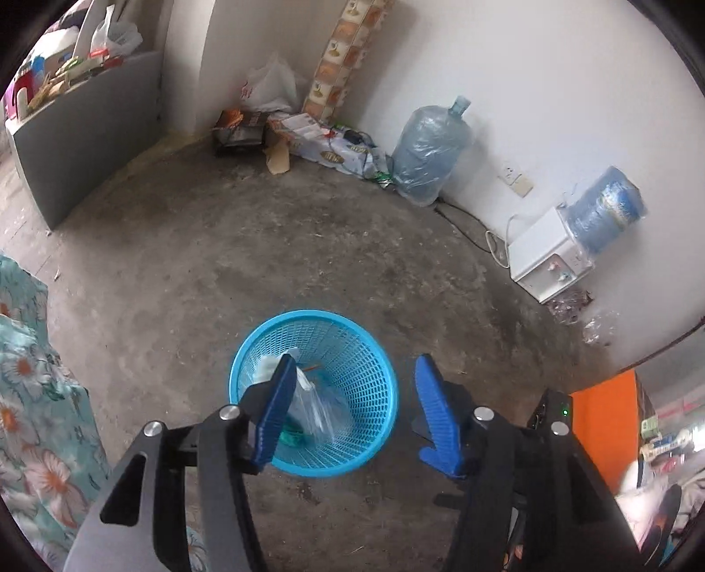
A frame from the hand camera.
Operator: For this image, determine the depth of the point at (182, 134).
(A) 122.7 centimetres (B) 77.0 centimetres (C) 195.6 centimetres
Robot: B
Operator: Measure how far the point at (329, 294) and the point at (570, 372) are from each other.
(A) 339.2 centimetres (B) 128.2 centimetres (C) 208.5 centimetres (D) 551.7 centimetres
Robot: B
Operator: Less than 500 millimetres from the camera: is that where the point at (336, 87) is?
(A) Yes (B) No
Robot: B
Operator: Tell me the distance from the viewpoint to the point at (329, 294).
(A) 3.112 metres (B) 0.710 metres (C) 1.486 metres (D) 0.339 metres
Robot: B
